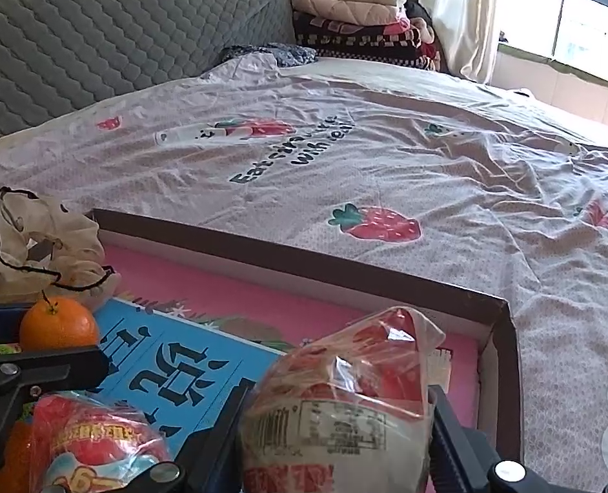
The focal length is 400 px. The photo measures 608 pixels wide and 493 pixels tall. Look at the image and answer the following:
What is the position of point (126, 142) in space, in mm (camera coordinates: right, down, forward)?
(-232, -139, 469)

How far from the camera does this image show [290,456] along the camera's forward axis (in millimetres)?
74

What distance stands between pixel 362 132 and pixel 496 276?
1.021ft

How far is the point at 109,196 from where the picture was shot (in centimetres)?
34.6

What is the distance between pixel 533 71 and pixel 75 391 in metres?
2.808

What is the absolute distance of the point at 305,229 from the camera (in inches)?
12.33

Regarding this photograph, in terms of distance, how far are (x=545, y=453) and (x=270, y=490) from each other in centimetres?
14.6

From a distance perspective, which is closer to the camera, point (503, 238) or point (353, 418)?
point (353, 418)

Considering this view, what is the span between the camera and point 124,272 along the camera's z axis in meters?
0.255

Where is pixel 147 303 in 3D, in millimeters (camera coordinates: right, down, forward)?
(-97, 33, 230)

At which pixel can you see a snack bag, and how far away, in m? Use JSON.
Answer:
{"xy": [336, 449], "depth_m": 0.072}

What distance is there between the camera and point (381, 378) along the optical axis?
8.8cm

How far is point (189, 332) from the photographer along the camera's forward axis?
207 millimetres

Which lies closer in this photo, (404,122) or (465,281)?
(465,281)

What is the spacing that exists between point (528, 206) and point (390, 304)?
249 millimetres

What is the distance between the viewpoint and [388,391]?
0.280 ft

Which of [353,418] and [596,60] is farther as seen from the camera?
[596,60]

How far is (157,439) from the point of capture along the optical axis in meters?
0.109
